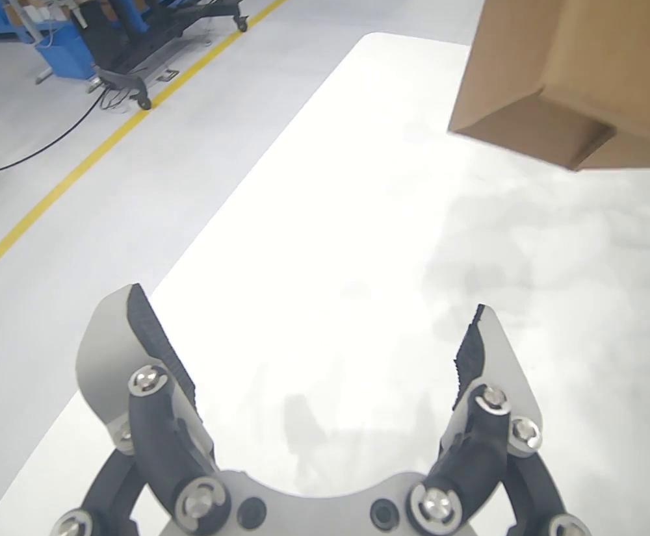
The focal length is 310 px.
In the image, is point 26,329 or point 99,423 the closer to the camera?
point 99,423

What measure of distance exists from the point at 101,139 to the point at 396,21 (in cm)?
194.4

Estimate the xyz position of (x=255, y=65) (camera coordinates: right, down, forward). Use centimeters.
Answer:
(-41.8, -122.0, 193.4)

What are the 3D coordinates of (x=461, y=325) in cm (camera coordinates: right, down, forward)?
(13.8, 5.8, 30.9)

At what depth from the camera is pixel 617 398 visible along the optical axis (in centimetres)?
25.9

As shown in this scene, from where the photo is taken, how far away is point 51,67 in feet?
7.67

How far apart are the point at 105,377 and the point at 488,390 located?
0.340 feet

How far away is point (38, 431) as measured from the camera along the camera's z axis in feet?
2.85

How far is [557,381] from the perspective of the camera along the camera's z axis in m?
0.27

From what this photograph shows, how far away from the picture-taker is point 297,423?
0.872 feet

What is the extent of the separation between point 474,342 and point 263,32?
2.68 m

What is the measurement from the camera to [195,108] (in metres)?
1.75

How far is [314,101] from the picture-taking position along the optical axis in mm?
538

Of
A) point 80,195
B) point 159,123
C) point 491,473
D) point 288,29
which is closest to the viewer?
point 491,473

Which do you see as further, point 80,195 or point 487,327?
point 80,195

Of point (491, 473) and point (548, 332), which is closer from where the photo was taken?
point (491, 473)

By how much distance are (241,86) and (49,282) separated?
1.42 m

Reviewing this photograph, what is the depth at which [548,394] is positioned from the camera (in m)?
0.27

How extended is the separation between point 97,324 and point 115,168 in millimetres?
1841

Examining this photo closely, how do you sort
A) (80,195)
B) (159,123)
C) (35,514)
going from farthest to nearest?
(159,123) → (80,195) → (35,514)

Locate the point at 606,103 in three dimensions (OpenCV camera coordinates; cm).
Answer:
(9.0, -5.3, 9.8)

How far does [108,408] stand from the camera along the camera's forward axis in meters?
0.08

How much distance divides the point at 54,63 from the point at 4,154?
2.888 feet
